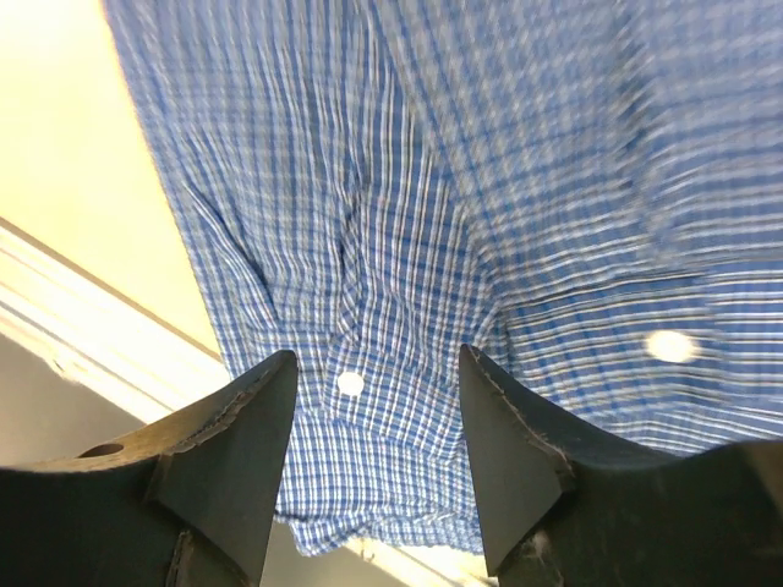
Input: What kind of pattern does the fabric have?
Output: A grid of thin, pale lines
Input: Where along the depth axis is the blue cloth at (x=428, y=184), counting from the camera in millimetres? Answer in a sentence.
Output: Seen from the camera, the blue cloth at (x=428, y=184) lies at a depth of 191 mm.
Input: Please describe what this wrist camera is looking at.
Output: A blue and white checked garment with white buttons lies over a pale yellow surface, with part of it reaching past the edge. Two black gripper fingers come in from the bottom of the view. Some of the image is blurry, especially toward the right.
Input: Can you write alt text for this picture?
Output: Black gripper fingers held over a checked blue and white garment at the edge of a pale yellow surface.
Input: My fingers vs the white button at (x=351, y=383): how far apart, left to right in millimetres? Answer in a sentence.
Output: For the fingers to line up with the white button at (x=351, y=383), the hand should shift 17 mm to the left.
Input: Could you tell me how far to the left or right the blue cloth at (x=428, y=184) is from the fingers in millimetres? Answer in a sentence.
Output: The off-center distance of the blue cloth at (x=428, y=184) from the gripper centerline is 19 mm to the right.
